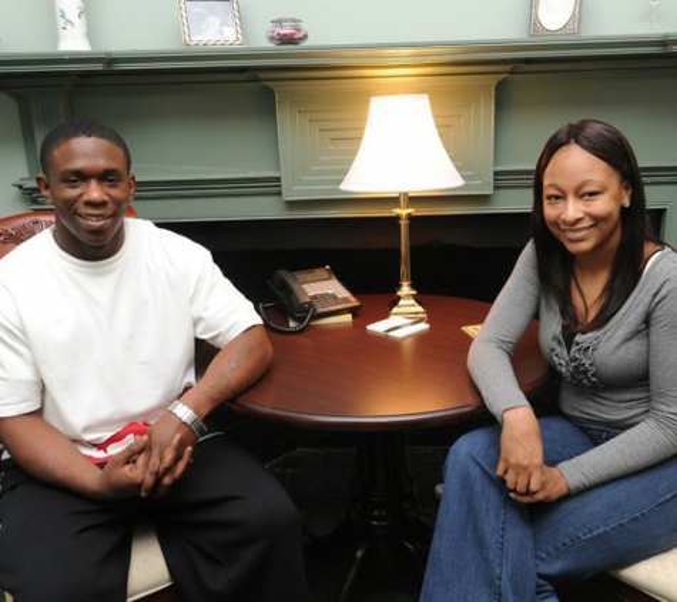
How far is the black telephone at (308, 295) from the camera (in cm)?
179.6
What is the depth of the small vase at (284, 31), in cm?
187.3
